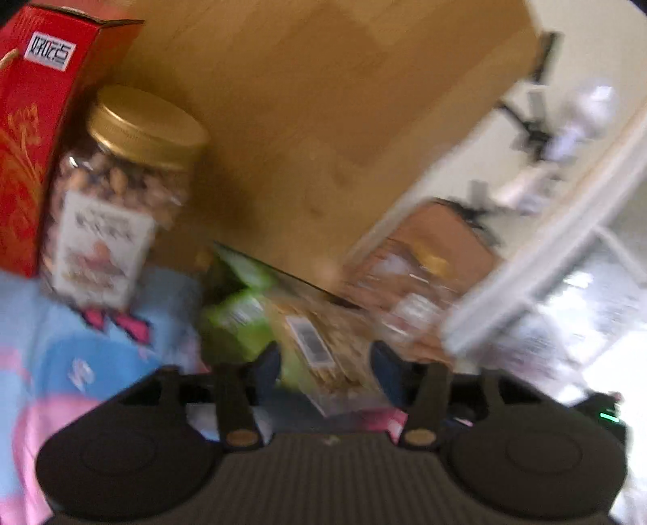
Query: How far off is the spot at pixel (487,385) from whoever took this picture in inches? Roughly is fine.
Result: about 3 inches
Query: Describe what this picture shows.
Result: A black gripper points toward a jar of nuts, a red box and several packaged items, with a wooden surface behind them and a colourful blue and pink cloth at the lower left.
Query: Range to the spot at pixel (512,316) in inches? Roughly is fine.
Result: about 25 inches
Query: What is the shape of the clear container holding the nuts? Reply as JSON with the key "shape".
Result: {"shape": "cylindrical"}
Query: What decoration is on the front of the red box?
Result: A golden swirling, leafy design
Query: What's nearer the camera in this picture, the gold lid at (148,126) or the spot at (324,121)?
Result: the gold lid
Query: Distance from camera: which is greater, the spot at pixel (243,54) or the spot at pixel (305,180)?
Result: the spot at pixel (305,180)
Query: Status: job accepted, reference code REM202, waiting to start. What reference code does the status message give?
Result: REM202
